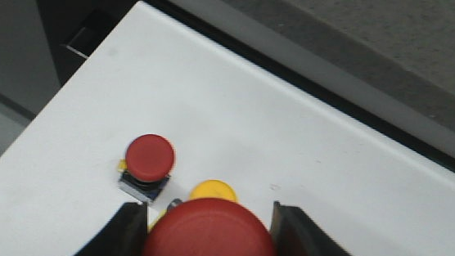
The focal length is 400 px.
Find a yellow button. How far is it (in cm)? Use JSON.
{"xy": [210, 189], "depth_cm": 30.1}
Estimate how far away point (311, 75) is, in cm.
42.9
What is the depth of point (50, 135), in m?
0.372
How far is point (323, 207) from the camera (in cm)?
38.9
